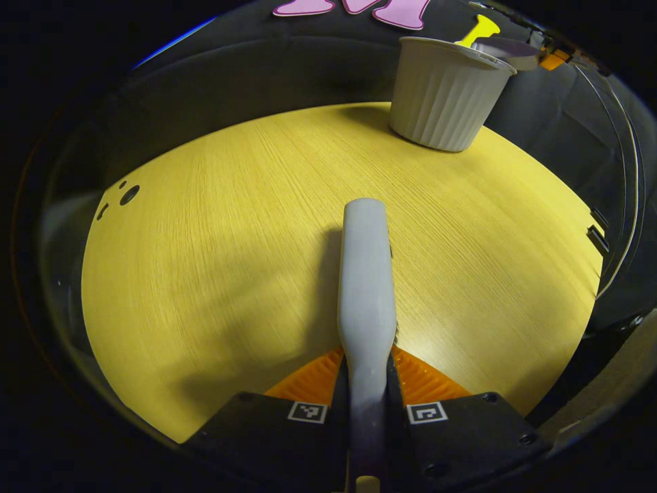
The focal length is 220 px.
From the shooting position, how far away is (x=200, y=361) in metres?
0.143

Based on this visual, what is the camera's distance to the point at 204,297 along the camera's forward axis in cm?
17.7

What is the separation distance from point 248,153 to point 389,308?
1.059 feet

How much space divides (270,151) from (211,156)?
109mm

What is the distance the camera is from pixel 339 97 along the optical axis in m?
0.391

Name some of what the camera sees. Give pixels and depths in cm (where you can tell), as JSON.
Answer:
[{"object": "yellow wooden desktop", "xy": [226, 226], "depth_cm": 22.2}, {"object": "cable", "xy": [637, 166]}, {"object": "bin", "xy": [449, 89]}, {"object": "grey small broom", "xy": [364, 274], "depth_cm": 12.7}]

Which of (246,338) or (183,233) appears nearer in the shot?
(246,338)

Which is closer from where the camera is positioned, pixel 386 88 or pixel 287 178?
pixel 287 178

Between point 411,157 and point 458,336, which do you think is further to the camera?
point 411,157

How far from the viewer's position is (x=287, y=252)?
20.4 cm

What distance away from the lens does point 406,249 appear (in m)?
0.206

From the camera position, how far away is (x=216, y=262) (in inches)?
7.76

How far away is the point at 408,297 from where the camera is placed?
178 millimetres

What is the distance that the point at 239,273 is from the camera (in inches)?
7.54

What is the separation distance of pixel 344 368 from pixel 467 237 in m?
0.208

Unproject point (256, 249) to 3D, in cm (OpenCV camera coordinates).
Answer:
(-7.1, 0.3, 20.6)

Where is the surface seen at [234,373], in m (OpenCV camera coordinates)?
(-0.084, 0.115, 0.140)

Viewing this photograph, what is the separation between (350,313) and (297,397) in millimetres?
60
